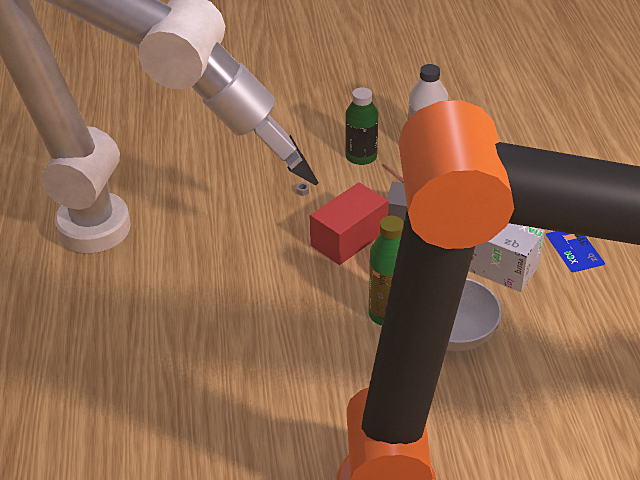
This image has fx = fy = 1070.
Input: Depth-wise, which is further back, the spot at (425, 178) or the card at (575, 251)?
(a) the card at (575, 251) (b) the spot at (425, 178)
Output: a
Input: Depth comparison between the spot at (170, 95) and the box at (347, 223): which is farther?
(a) the box at (347, 223) (b) the spot at (170, 95)
Output: b
Input: How far away does the bottle at (361, 128) sit from the point where this was shot?
(a) 1.7 m (b) 2.7 m (c) 4.4 m
Output: a
Input: If you stretched a string from the bottle at (361, 128) straight to the spot at (85, 174), how long would it be?
(a) 0.4 m (b) 1.6 m (c) 0.8 m (d) 0.2 m
Output: a
Input: In this picture, how far from the camera is the spot at (432, 365)?
(a) 1.1 m (b) 2.3 m (c) 5.0 m (d) 0.5 m
Output: a
Input: Which is nearer to us in this shot, the spot at (481, 194) or the spot at (374, 161)?
(a) the spot at (481, 194) (b) the spot at (374, 161)
Output: a
Input: Where along the depth axis is the spot at (85, 174), counting from the camera?
(a) 3.2 m (b) 1.5 m
Output: b
Input: What's the range from the camera to the spot at (637, 299)?
(a) 0.7 m (b) 1.5 m (c) 7.1 m (d) 3.2 m
Output: b
